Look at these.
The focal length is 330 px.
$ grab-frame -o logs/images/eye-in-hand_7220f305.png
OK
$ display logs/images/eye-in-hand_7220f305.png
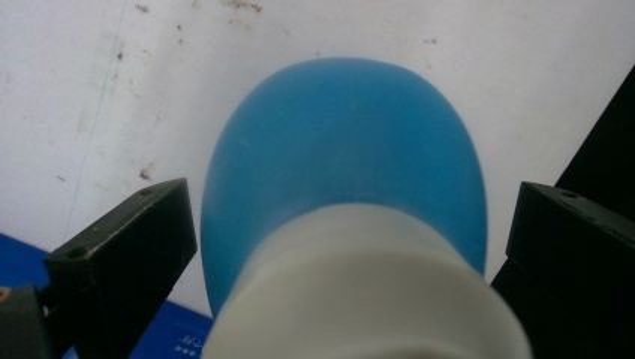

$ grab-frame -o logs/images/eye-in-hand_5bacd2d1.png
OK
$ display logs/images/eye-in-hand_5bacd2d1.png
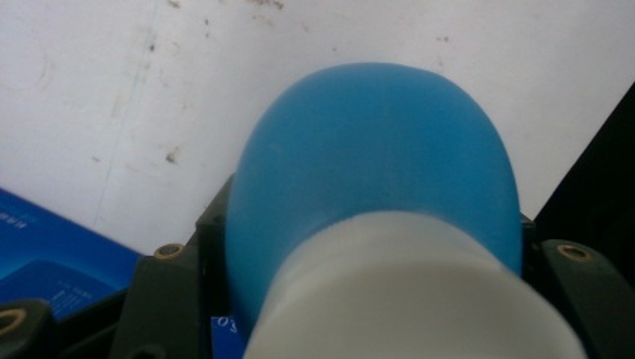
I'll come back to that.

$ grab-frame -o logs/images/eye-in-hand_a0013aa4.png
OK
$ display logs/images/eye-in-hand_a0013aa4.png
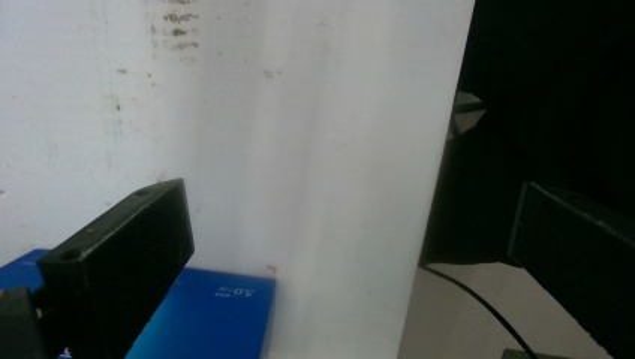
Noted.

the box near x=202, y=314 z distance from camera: 266 millimeters.
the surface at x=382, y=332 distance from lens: 349 millimeters.
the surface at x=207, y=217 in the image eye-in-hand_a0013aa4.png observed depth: 312 millimeters.
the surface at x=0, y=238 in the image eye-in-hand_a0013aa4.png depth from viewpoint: 320 millimeters.
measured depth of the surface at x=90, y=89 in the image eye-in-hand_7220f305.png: 203 millimeters.
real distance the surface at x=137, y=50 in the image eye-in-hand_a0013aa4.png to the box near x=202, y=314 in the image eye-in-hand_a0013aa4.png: 228 millimeters.
